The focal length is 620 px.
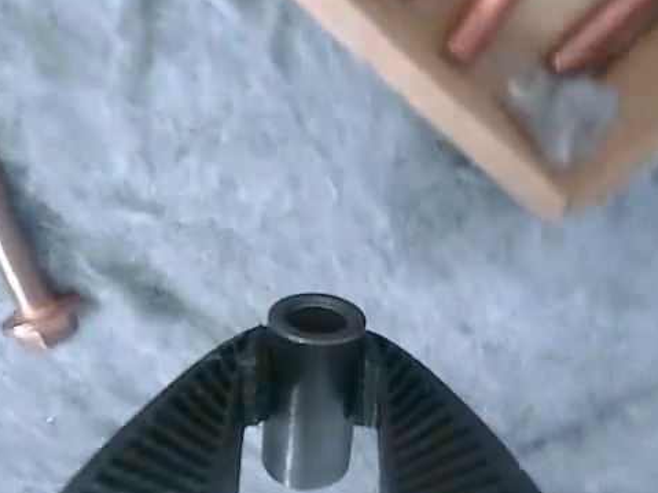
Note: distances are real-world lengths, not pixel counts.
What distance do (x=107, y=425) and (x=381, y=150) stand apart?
0.386 ft

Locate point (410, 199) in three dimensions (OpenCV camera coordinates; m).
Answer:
(0.021, -0.012, 0.157)

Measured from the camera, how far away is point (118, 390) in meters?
0.185

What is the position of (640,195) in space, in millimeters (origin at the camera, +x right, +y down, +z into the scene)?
(78, -13, 152)

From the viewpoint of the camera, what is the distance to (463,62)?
13.6 cm

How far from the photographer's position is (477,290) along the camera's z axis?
16.6 cm

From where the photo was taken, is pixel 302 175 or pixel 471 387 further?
pixel 471 387

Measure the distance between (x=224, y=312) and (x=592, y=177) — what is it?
0.102 metres

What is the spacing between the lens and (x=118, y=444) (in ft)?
0.306

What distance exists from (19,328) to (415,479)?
11.8 centimetres

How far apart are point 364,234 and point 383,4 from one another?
0.056m

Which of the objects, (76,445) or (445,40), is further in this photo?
(76,445)

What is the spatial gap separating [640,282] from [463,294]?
47 millimetres

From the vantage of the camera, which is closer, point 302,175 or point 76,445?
point 302,175

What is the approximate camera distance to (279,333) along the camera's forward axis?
0.370 ft

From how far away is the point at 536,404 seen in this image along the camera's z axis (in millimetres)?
179

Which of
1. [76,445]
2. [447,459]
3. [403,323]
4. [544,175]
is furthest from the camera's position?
[76,445]

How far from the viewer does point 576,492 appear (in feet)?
0.627

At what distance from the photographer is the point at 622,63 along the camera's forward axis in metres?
0.131

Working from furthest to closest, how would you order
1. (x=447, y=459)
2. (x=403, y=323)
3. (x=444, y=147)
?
(x=403, y=323), (x=444, y=147), (x=447, y=459)

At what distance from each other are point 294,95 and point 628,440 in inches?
5.50

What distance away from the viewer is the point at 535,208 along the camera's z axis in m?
0.120

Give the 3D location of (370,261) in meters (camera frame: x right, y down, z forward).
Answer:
(0.011, 0.004, 0.164)
